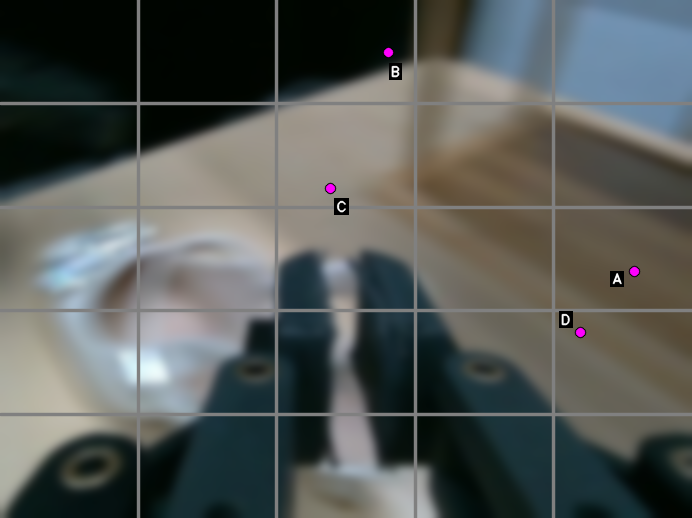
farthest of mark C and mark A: Mark C.
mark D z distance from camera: 27 centimetres.
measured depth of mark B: 141 centimetres.
